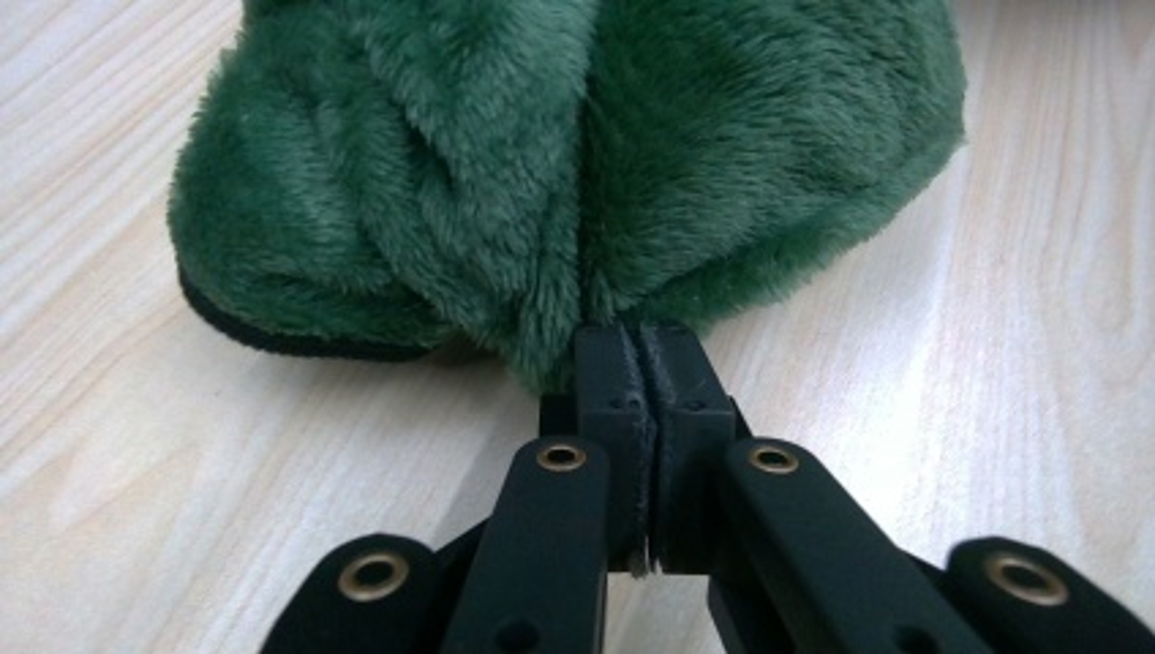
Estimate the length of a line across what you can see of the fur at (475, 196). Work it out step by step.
Actual span ≈ 12.1 cm
Edge pixels: (172, 196), (913, 196)
Span in pixels = 913 - 172 = 741 px
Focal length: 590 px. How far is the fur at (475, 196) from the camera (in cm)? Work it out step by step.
Distance from the camera = focal length * actual span / span in pixels = 590 * 12.1 / 741 = 9.6 cm
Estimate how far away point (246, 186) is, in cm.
9.5
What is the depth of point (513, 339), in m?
0.091
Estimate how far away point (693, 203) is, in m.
0.100
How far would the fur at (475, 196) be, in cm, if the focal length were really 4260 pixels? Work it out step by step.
Distance from the camera = focal length * actual span / span in pixels = 4260 * 12.1 / 741 = 69.6 cm
